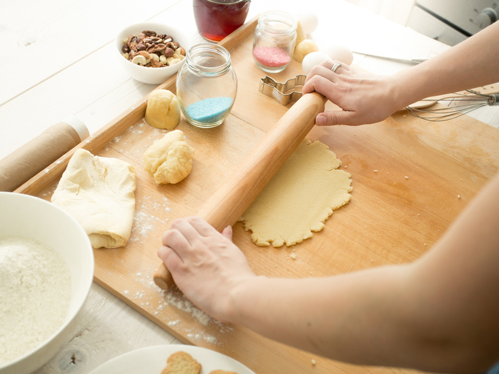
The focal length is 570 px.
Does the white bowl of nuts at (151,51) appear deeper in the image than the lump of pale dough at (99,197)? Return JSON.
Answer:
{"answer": true}
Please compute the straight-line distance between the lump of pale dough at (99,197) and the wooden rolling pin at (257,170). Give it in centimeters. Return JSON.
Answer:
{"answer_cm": 21.4}
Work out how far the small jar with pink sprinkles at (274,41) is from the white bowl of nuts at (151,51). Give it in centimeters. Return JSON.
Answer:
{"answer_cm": 21.0}
